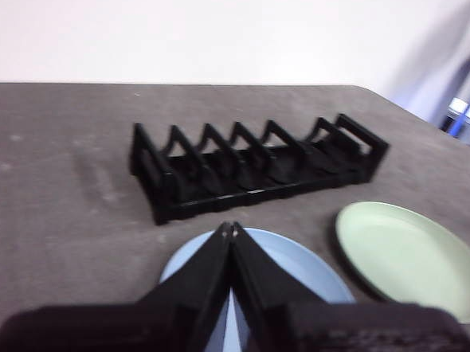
Left or right: where is the green plate near (407, 257) relative to the jaws?
right
Left or right: where is the blue plate near (302, 266) relative to the jaws?
right
Along the direction of approach, how far does the blue plate near (302, 266) lie ahead of the tips?
about 235 millimetres
